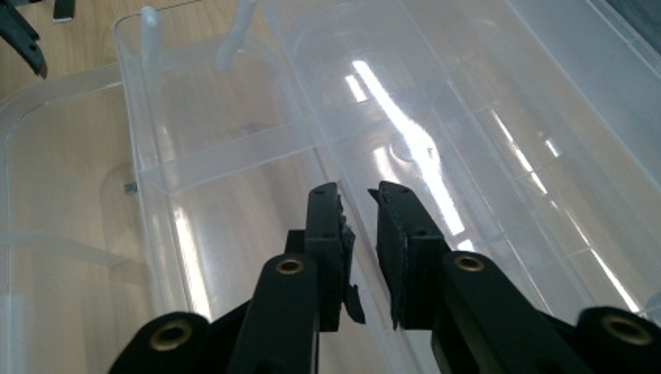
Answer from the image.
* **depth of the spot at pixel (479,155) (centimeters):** 32.4
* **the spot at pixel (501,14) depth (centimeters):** 38.7
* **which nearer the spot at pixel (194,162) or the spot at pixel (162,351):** spot at pixel (162,351)
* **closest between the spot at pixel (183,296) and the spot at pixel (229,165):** spot at pixel (183,296)
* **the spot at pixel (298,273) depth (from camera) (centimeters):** 6.7
